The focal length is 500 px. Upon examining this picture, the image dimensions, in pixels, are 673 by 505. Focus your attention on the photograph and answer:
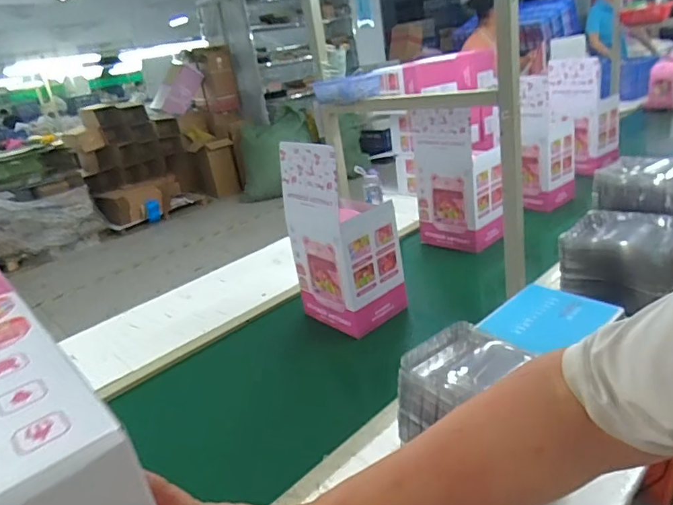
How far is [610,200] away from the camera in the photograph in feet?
4.362

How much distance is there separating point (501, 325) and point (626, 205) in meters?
0.549

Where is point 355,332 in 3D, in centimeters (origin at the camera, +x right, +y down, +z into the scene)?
(5.0, 21.0, 133.0)

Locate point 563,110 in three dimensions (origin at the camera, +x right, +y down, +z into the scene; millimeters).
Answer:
(985, -618, 2150)

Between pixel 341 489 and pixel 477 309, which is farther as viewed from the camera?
pixel 477 309

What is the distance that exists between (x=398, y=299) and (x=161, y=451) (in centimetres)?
72.9

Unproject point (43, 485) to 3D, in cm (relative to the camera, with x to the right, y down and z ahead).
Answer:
(-11.7, 9.3, 20.5)

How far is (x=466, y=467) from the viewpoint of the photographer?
372 mm

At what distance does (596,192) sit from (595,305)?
16.57 inches

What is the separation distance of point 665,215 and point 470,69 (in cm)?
127.8

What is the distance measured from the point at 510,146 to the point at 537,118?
72.7 centimetres

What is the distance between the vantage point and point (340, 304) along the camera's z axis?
1.323 metres

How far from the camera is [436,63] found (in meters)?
2.105

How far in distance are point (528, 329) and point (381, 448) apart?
391 mm

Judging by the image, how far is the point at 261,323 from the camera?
1.504 metres

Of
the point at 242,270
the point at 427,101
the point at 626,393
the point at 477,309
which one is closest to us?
the point at 626,393

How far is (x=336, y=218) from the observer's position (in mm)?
1213

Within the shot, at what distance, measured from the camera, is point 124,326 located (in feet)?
5.057

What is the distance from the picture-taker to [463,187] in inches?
62.32

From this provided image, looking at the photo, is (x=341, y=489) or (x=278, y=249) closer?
(x=341, y=489)

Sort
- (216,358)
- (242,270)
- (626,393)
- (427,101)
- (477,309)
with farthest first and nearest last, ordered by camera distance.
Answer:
(242,270), (477,309), (216,358), (427,101), (626,393)

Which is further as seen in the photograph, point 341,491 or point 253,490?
point 253,490

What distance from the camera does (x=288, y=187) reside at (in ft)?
4.332
